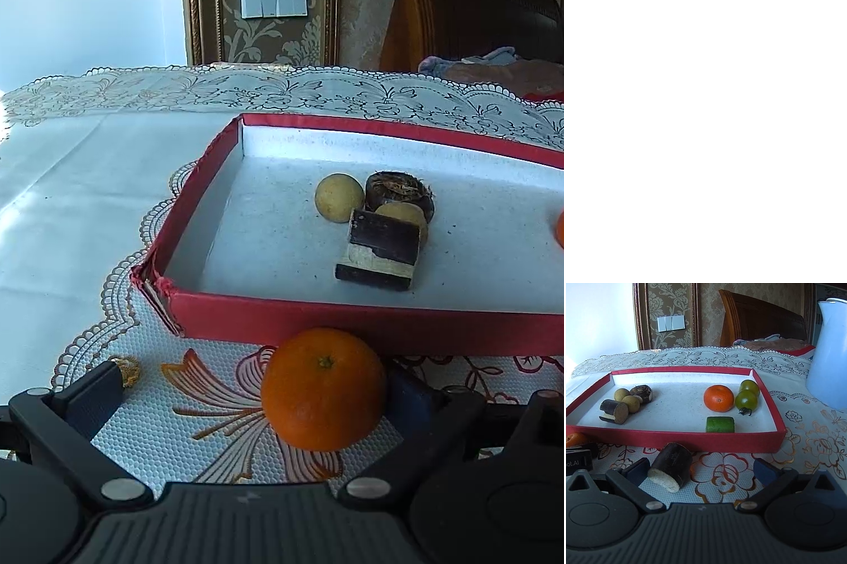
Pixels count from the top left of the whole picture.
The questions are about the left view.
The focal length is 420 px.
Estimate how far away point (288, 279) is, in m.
0.205
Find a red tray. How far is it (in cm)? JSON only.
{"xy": [430, 329], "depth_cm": 14.8}
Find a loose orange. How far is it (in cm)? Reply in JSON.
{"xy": [324, 389], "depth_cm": 12.2}
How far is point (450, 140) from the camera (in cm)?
28.3
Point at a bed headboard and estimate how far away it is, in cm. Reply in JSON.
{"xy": [464, 7], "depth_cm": 104.7}
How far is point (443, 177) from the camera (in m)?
0.287
